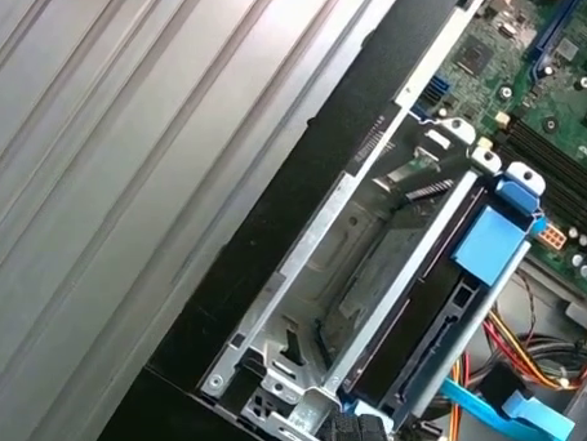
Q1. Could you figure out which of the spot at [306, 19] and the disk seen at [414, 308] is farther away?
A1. the spot at [306, 19]

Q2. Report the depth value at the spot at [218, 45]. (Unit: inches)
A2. 14.2 inches

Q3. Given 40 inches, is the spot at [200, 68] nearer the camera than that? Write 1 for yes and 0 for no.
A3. 1

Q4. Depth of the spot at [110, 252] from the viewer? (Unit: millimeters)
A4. 357 millimeters

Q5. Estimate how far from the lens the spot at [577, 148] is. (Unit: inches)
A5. 13.6 inches

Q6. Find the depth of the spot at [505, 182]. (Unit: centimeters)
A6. 19.7 centimeters

